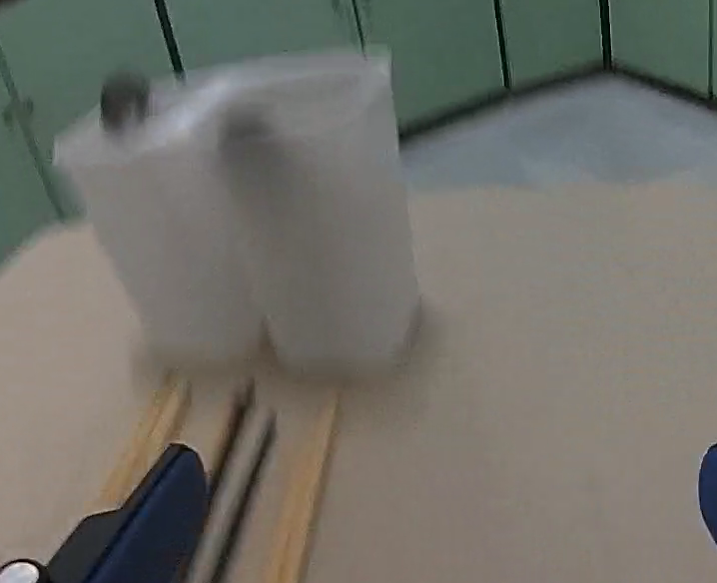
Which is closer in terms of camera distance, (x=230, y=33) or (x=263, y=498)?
(x=263, y=498)

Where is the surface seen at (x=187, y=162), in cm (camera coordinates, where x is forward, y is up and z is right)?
(21.9, 4.7, -6.5)

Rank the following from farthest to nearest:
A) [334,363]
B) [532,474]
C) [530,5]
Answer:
1. [530,5]
2. [334,363]
3. [532,474]

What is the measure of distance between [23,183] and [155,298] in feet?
4.730

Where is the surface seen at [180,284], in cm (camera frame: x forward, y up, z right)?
(27.0, 0.3, -8.1)

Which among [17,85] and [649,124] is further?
[649,124]

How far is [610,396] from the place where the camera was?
0.225 metres

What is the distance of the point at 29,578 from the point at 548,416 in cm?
19.7

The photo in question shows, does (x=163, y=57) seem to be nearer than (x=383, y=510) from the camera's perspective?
No

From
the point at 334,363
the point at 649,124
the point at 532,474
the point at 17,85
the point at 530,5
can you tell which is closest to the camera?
the point at 532,474

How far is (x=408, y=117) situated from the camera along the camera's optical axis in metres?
1.727

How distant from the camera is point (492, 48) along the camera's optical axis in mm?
1727

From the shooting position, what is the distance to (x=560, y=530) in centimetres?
18.5

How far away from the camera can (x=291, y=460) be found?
0.791ft

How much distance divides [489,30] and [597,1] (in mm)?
448

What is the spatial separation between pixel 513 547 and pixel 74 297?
0.334 meters

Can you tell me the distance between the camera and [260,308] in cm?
27.2

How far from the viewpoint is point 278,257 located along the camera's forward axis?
237 millimetres

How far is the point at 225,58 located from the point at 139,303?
1.354m

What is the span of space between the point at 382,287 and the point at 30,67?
146.2 centimetres

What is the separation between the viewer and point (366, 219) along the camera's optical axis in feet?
0.751

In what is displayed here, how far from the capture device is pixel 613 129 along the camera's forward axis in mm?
1566

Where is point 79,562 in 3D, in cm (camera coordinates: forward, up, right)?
(7.6, -3.9, -4.1)
